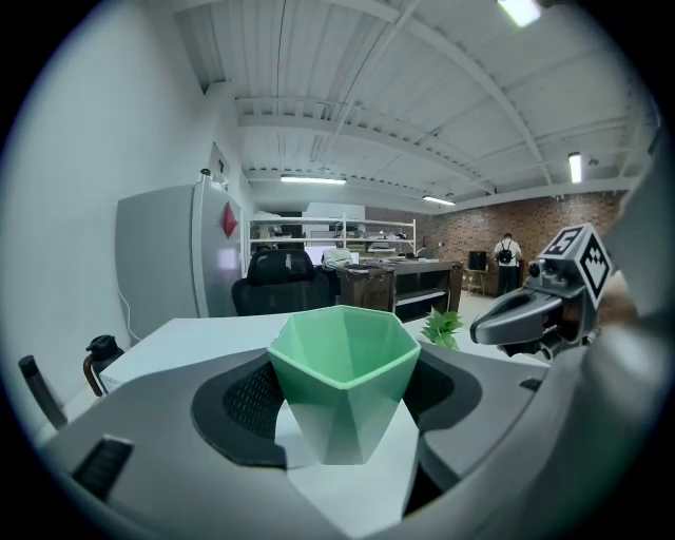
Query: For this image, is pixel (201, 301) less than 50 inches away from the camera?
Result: Yes.
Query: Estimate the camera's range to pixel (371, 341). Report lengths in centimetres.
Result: It's 8.7 centimetres away.
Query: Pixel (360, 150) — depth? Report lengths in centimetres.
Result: Looks like 233.9 centimetres.
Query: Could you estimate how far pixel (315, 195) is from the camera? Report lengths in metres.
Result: I'd say 3.671 metres.
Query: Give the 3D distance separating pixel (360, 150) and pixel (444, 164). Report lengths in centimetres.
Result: approx 153.3 centimetres
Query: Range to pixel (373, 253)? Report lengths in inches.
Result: The camera is 141.7 inches from pixel (373, 253).
